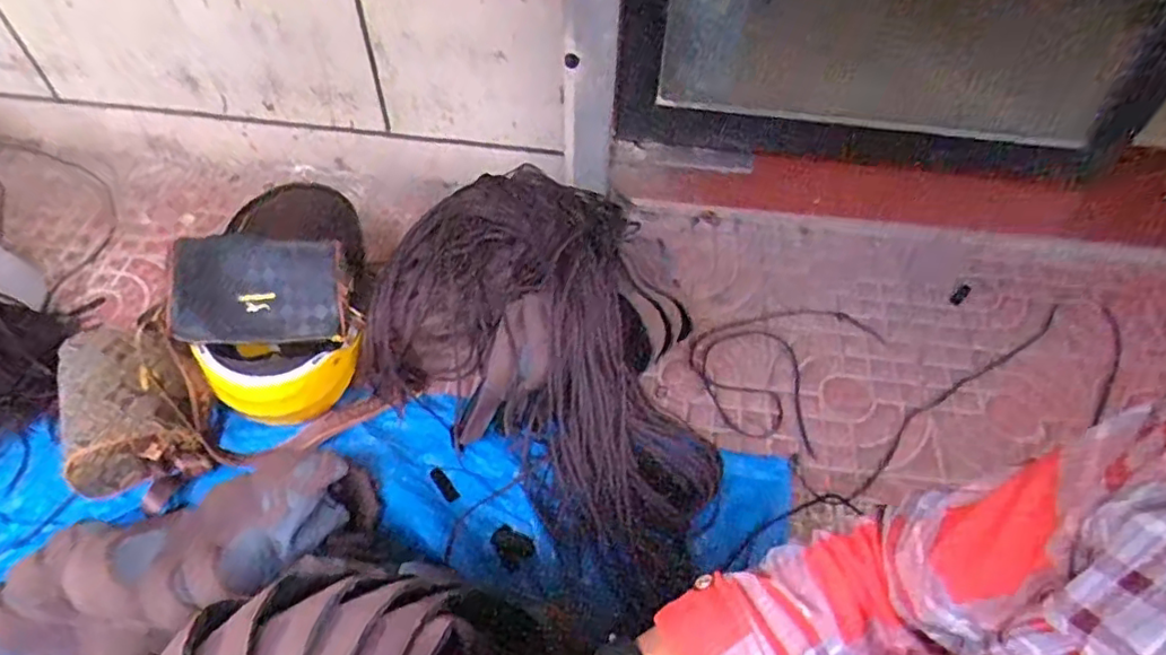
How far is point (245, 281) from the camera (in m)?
0.85
